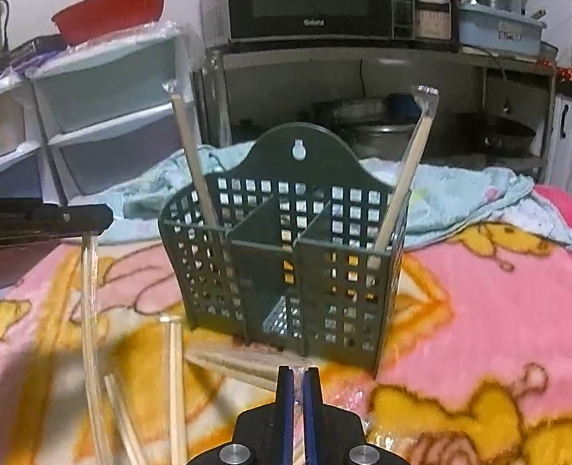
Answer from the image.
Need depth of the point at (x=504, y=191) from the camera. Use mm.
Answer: Roughly 504 millimetres
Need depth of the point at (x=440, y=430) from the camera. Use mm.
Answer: Roughly 212 millimetres
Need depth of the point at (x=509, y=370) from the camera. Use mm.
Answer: Roughly 244 millimetres
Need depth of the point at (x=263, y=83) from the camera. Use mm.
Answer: Roughly 1130 millimetres
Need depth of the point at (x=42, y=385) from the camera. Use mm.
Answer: Roughly 271 millimetres
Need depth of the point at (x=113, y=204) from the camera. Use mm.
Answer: Roughly 563 millimetres
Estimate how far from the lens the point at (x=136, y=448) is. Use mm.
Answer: Roughly 216 millimetres
